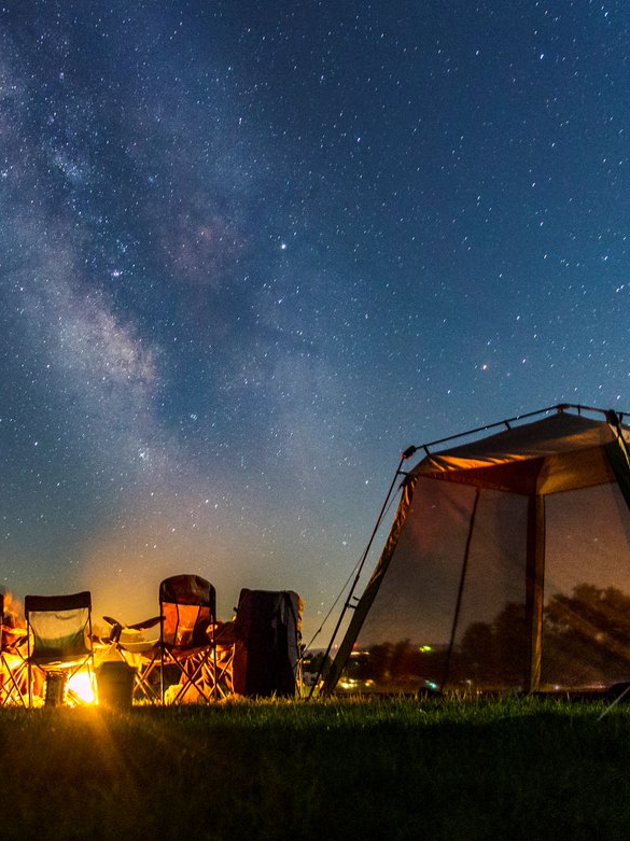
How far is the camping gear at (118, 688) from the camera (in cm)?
542.2
